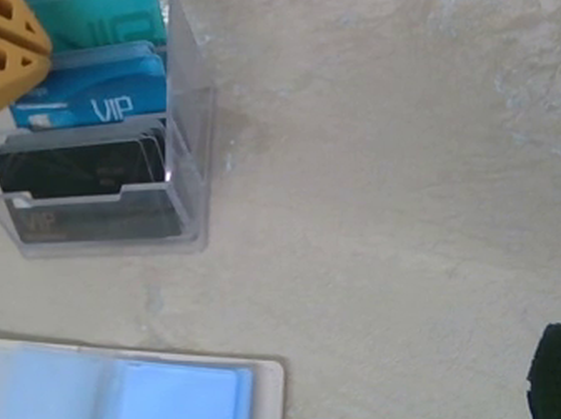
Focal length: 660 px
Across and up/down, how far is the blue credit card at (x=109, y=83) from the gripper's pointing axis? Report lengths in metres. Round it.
Left 0.05m, down 0.06m.

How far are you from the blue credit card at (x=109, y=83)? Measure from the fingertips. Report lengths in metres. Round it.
0.24m.

